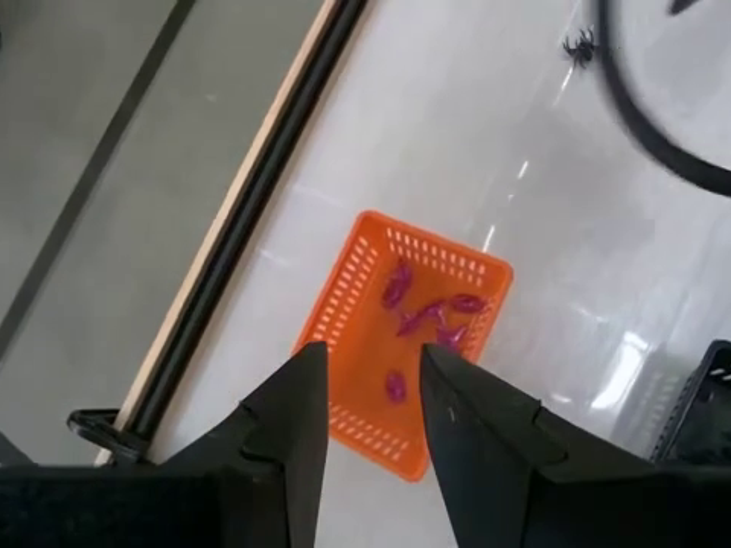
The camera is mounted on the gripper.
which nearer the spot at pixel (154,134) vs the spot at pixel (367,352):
the spot at pixel (367,352)
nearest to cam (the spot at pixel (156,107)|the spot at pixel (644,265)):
the spot at pixel (644,265)
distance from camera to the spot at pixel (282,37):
1.505 meters
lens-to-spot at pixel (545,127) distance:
0.398 meters
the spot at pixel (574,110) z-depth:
0.396 meters
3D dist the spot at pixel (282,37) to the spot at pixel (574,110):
1.330 meters
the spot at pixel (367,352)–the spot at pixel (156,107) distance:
1.498 meters
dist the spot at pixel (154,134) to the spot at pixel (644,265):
1.542 meters
